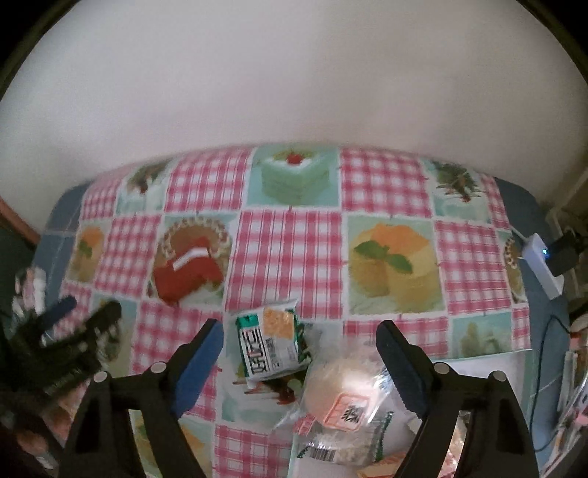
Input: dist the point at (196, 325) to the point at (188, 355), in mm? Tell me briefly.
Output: Measured in 3D, the distance from the point at (196, 325) to the point at (188, 355) is 169 mm.
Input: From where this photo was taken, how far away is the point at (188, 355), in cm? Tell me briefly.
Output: The point at (188, 355) lies at roughly 7.3 cm from the camera.
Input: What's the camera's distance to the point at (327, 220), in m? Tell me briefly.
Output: From the viewpoint of this photo, the point at (327, 220) is 0.260 m away.
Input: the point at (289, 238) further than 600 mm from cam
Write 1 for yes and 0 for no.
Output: 0
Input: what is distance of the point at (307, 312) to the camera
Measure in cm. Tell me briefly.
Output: Seen from the camera, the point at (307, 312) lies at a depth of 22.4 cm.
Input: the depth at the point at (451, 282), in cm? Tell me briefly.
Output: From the lens, the point at (451, 282) is about 22.4 cm away.
